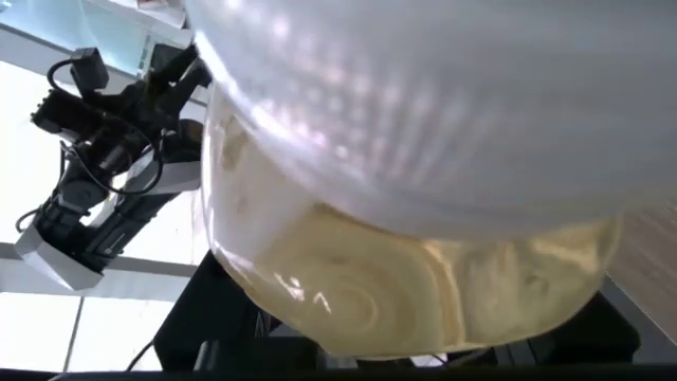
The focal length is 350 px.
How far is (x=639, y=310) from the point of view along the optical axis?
0.256 m

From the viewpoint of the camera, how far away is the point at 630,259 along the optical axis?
0.268 metres
